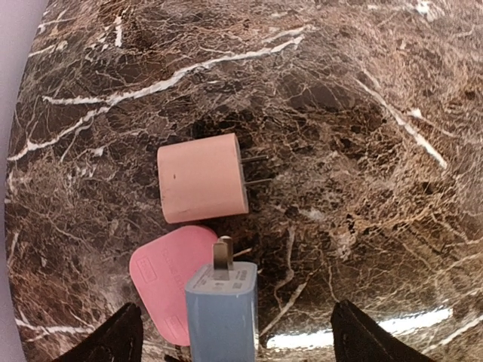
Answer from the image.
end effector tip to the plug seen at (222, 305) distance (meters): 0.014
